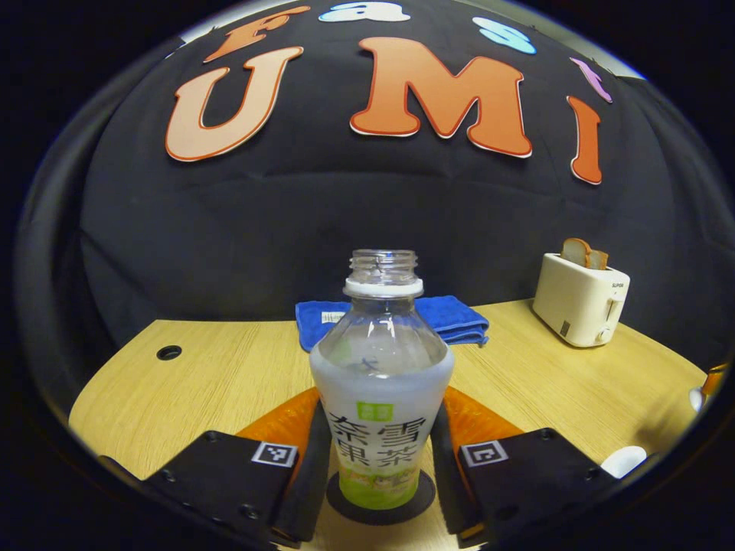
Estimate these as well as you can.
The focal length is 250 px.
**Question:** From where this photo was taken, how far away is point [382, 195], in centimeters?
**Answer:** 42.9 cm.

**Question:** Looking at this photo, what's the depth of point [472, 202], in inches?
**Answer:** 17.4 in.

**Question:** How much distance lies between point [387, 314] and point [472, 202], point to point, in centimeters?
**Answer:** 44.8 cm.

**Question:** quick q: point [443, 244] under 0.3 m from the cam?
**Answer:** No.

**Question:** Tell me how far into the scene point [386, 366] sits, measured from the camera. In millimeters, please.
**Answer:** 78 mm.

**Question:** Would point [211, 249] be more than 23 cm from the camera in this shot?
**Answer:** Yes.

